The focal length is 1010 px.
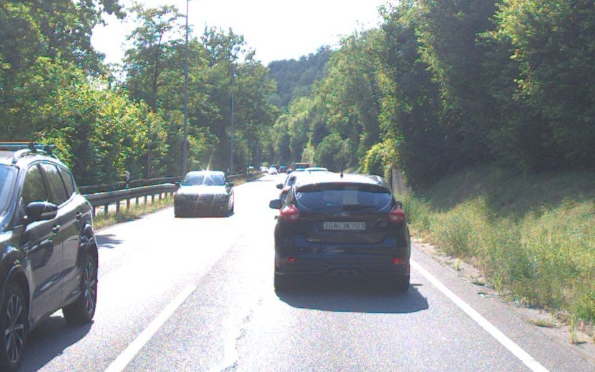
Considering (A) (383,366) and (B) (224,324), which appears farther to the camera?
(B) (224,324)

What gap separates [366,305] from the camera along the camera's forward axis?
11.5 m

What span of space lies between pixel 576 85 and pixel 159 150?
42.9m

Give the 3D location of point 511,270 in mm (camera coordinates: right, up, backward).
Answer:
(2927, -1105, -13707)

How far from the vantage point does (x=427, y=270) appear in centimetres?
1540

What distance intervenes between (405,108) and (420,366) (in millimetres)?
33503

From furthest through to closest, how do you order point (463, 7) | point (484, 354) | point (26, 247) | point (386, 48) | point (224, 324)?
point (386, 48)
point (463, 7)
point (224, 324)
point (26, 247)
point (484, 354)

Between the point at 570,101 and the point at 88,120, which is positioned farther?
the point at 88,120

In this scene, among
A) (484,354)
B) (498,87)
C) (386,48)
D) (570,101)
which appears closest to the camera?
(484,354)

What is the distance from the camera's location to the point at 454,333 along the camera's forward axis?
9.48 metres

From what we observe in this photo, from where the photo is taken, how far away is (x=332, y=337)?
916 cm

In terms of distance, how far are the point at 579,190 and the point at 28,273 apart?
14.7 meters

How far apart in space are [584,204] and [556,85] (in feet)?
15.1

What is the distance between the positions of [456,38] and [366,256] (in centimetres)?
1820

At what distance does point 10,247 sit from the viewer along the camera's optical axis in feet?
30.9

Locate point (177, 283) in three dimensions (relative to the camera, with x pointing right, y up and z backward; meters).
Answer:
(-1.62, -1.26, -13.67)

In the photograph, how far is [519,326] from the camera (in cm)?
988

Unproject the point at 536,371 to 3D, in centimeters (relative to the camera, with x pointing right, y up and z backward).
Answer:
(185, -137, -777)

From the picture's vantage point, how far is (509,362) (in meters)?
8.08

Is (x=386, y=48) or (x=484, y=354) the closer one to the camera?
(x=484, y=354)

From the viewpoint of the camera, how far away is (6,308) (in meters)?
9.15

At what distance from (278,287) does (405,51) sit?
26.3m

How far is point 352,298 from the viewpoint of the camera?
39.0 feet
